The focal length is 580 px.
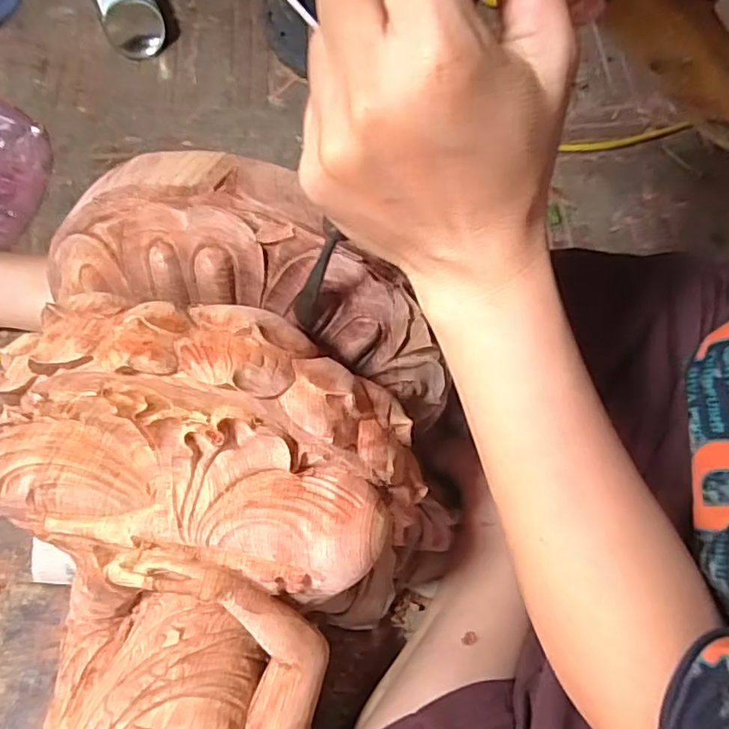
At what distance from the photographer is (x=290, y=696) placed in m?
0.292

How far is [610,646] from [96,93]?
73.1 cm

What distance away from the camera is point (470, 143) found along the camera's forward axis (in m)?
0.180

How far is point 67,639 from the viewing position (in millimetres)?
319

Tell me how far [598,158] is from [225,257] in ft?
1.666

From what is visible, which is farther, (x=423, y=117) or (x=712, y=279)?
(x=712, y=279)

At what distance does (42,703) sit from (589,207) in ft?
2.090

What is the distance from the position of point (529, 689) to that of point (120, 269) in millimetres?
333

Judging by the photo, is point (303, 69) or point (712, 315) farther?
point (303, 69)

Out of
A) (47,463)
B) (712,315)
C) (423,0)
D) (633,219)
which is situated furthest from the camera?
(633,219)

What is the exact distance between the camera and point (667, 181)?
0.643 meters

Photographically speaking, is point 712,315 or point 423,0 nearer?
point 423,0

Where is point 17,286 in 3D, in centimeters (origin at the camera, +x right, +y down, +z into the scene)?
(-29.5, -6.3, 49.4)

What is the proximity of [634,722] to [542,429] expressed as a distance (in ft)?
0.394

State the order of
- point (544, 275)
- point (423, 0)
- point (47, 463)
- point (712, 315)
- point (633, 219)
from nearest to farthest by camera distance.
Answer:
point (423, 0) < point (544, 275) < point (47, 463) < point (712, 315) < point (633, 219)

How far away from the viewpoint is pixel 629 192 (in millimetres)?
637

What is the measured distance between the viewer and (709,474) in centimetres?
28.1

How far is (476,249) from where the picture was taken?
0.206 metres

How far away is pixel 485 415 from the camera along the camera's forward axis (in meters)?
0.226

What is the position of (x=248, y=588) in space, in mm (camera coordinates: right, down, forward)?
(-59, 115, 280)

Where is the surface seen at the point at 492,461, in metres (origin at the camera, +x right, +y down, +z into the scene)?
(0.052, 0.041, 0.232)

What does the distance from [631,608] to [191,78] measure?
0.694 m

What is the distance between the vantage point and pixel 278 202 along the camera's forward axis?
0.283 m
